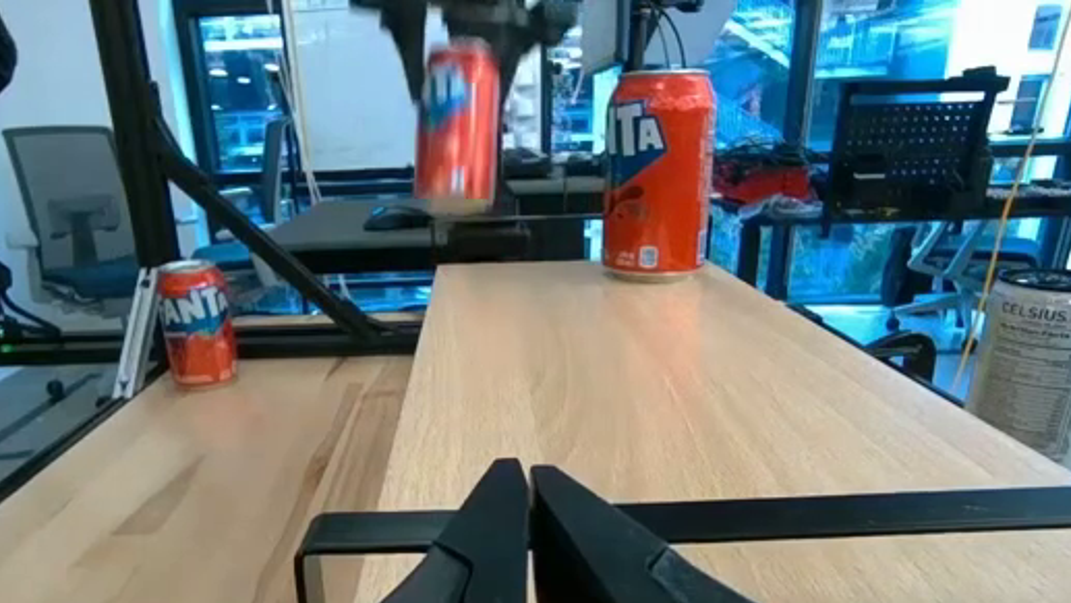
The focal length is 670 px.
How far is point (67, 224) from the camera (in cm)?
250.6
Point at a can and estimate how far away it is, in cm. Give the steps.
Location: (663, 104)
Endpoints: (651, 280), (663, 71)
Apparent size = sqrt((663 - 651)^2 + (280 - 71)^2) = 209 px
Physical size ≈ 12.1 cm
Distance from the camera = focal length * physical size / apparent size = 670 * 12.1 / 209 = 38.8 cm
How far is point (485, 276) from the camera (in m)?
0.448
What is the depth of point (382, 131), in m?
3.281
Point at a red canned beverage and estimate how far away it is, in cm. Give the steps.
Location: (195, 301)
Endpoints: (187, 259), (206, 384)
Apparent size = sqrt((206 - 187)^2 + (384 - 259)^2) = 126 px
Physical size ≈ 12.9 cm
Distance from the camera = focal length * physical size / apparent size = 670 * 12.9 / 126 = 68.6 cm
